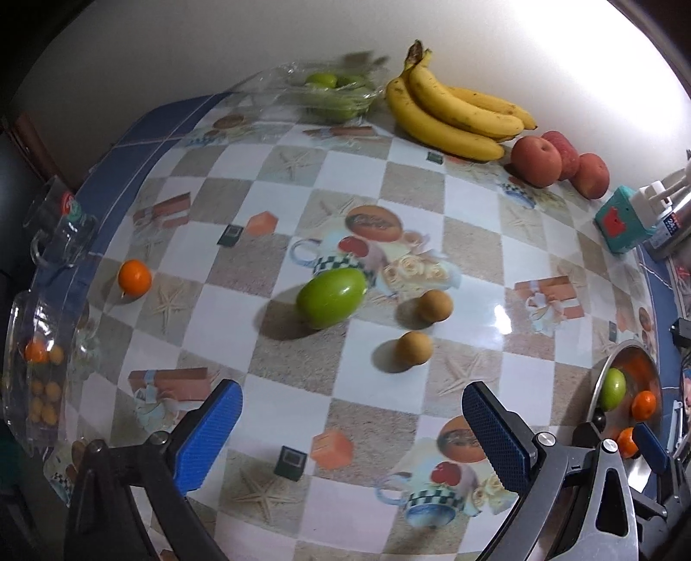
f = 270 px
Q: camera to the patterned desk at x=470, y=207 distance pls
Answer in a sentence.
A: The estimated depth of the patterned desk at x=470, y=207 from the camera is 24.6 centimetres.
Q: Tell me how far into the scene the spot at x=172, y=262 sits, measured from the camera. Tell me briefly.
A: The spot at x=172, y=262 is at a depth of 21.8 centimetres.
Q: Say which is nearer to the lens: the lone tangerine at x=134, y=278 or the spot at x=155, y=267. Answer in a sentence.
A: Measured from the camera, the closer of the lone tangerine at x=134, y=278 and the spot at x=155, y=267 is the lone tangerine at x=134, y=278.
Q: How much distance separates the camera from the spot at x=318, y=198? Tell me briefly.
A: The scene depth at the spot at x=318, y=198 is 24.3 centimetres.
